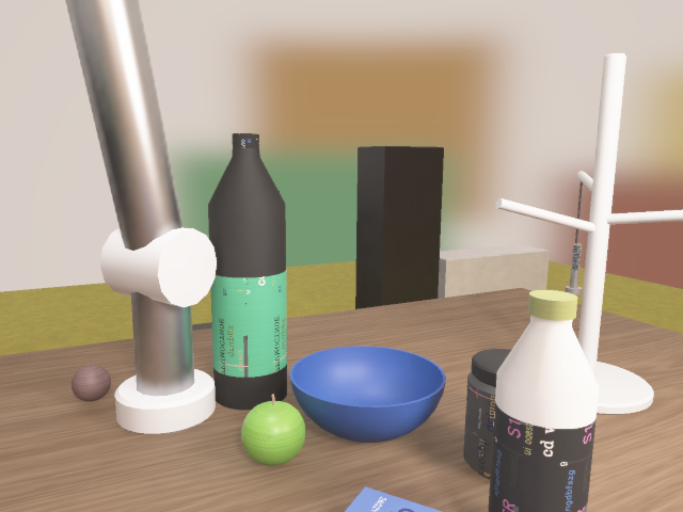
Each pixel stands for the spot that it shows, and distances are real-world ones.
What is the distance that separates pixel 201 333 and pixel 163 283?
377 millimetres

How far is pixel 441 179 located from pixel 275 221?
5.942 ft

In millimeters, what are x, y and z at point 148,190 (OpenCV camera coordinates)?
(-187, -64, 522)

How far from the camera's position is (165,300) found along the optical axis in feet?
1.76

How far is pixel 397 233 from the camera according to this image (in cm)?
225.7

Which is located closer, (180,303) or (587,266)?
(180,303)

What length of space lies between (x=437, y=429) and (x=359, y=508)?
0.836 feet

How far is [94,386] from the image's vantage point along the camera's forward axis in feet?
2.02

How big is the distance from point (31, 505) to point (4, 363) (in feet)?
1.23

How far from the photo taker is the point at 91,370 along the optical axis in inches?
24.50

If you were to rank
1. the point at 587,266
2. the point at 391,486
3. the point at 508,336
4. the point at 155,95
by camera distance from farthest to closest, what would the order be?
1. the point at 508,336
2. the point at 587,266
3. the point at 155,95
4. the point at 391,486

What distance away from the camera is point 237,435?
56.0 cm

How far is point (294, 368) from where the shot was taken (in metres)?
0.58

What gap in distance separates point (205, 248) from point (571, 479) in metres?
0.40

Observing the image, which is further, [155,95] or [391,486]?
[155,95]

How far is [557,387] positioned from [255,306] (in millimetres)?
346

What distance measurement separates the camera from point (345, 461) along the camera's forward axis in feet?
1.69

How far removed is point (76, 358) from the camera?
0.77 m

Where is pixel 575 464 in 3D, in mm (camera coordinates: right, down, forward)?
(151, 134, 349)

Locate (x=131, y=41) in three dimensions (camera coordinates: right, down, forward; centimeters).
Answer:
(-18.9, -19.4, 48.5)

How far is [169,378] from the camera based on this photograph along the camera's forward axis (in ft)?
1.87

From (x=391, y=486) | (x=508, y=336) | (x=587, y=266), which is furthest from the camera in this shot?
(x=508, y=336)
